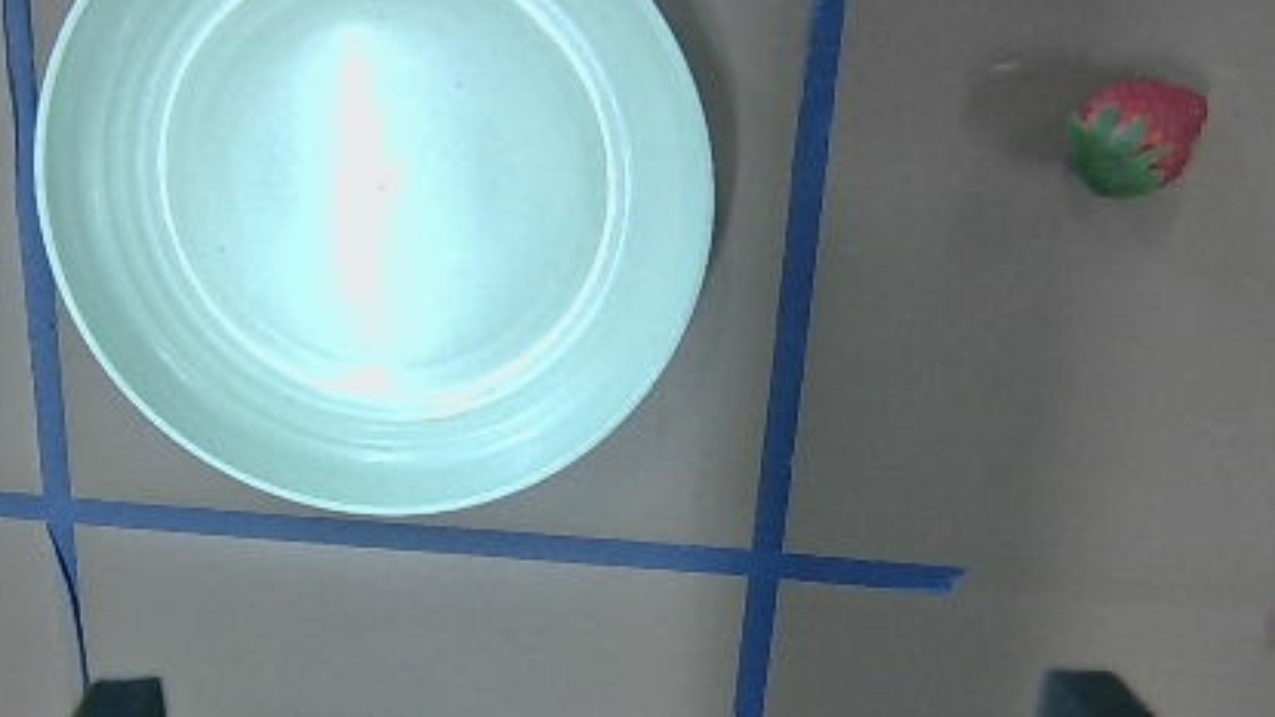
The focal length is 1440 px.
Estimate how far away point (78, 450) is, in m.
0.481
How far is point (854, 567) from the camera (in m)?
0.464
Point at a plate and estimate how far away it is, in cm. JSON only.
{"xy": [371, 149], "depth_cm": 42.7}
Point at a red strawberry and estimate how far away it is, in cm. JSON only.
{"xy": [1137, 130], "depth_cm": 38.1}
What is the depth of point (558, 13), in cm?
40.2
